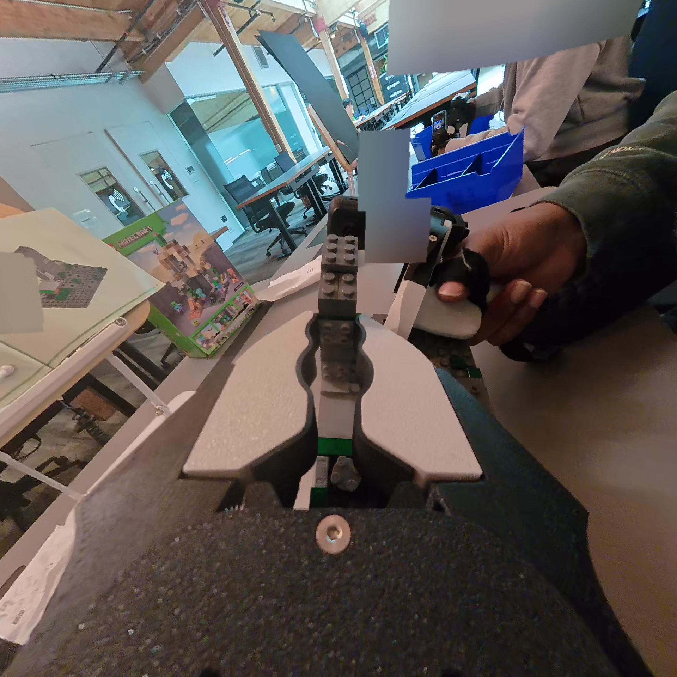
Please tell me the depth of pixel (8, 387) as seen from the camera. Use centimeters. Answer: Depth: 29.2 centimeters.
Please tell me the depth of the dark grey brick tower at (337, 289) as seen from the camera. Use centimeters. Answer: Depth: 11.6 centimeters.
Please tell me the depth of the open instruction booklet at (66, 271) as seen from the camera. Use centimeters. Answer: Depth: 37.1 centimeters.
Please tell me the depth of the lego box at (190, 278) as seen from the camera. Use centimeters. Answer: Depth: 57.5 centimeters.
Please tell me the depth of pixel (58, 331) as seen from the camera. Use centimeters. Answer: Depth: 33.3 centimeters.
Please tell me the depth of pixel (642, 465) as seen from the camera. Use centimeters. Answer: Depth: 18.0 centimeters.
